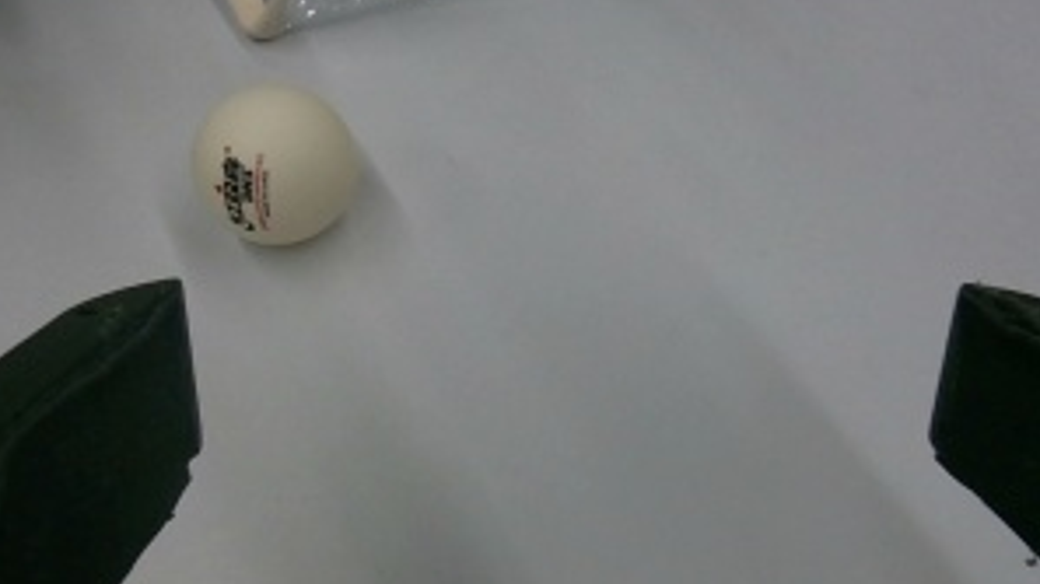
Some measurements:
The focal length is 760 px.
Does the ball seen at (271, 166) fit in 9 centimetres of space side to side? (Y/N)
Y
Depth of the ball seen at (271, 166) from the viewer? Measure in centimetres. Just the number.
17.2
